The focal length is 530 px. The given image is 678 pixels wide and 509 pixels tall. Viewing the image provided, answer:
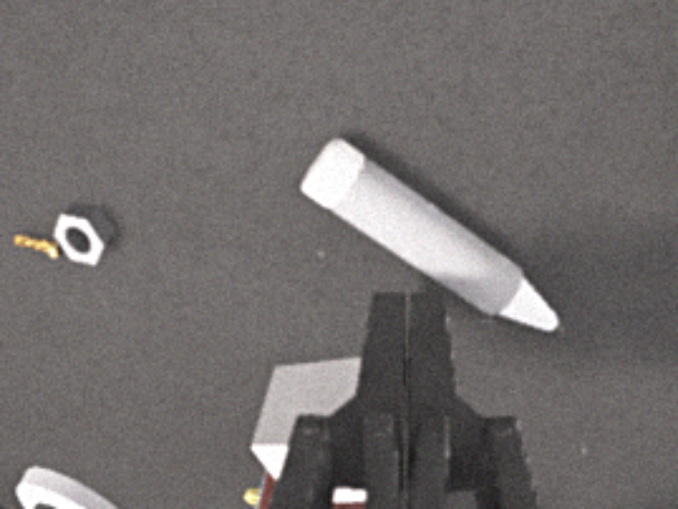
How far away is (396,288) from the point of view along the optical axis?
183 mm

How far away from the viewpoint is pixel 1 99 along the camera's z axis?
0.163 m

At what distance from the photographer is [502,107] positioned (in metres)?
0.140

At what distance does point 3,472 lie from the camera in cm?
36.8

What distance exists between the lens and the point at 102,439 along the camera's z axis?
0.933ft

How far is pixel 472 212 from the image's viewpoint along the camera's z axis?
0.161 meters

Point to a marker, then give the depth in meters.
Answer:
(424, 235), 0.149 meters

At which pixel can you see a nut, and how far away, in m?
[76,240], 0.187 m

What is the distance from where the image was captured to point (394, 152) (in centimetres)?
15.3

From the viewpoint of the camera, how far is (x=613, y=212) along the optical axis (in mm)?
154
